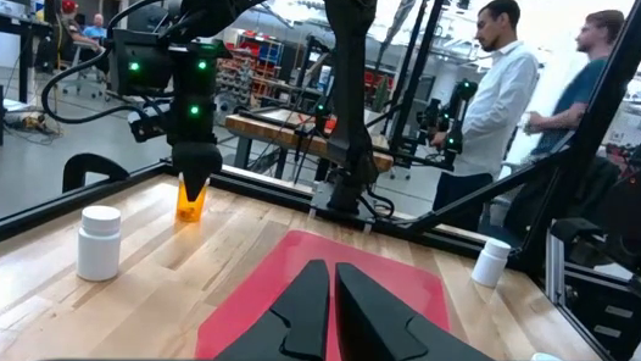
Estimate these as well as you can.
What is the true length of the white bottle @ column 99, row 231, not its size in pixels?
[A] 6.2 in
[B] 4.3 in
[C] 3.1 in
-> C
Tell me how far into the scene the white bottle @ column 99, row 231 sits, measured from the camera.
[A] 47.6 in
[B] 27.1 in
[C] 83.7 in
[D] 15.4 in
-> D
